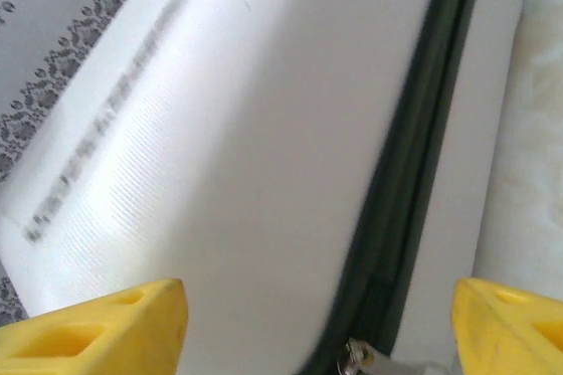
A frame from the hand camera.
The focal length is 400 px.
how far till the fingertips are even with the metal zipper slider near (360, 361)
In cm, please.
about 2.8 cm
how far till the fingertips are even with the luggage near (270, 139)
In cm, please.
about 5.5 cm
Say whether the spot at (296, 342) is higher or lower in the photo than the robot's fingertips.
lower
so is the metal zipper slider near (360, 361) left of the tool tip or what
nope
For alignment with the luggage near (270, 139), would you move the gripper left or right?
left
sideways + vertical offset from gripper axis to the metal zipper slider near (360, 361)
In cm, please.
right 1.6 cm and down 6.1 cm
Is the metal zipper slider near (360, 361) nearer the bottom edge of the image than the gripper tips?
yep
